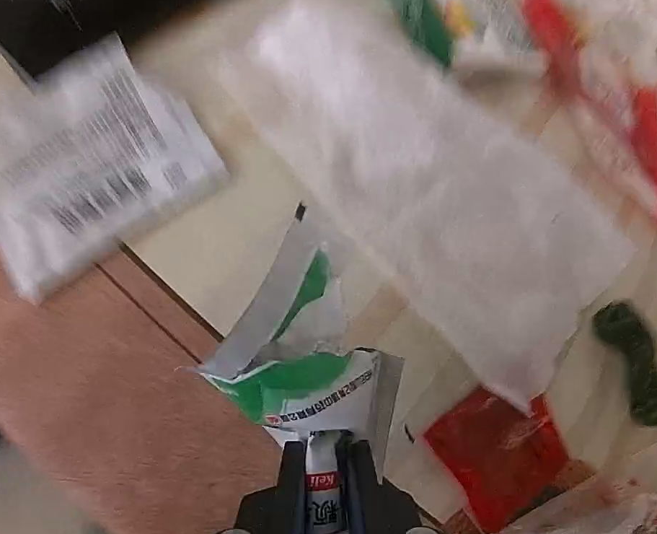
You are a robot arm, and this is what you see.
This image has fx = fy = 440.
**What's the camera's distance to the barcode-printed packet at (96, 169), in inches? Answer in JSON.**
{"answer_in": 6.7}

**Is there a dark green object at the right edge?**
Yes, there is.

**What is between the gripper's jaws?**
A torn, mostly white packet

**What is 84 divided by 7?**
84 divided by 7 is 12.

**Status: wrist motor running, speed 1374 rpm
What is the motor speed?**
1374 rpm

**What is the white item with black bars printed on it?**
It is a packet with a barcode on it.

**Quick check: how far is the barcode-printed packet at (96, 169) from the red wrapper at (500, 447), in inches? Answer in JSON.**
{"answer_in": 9.7}

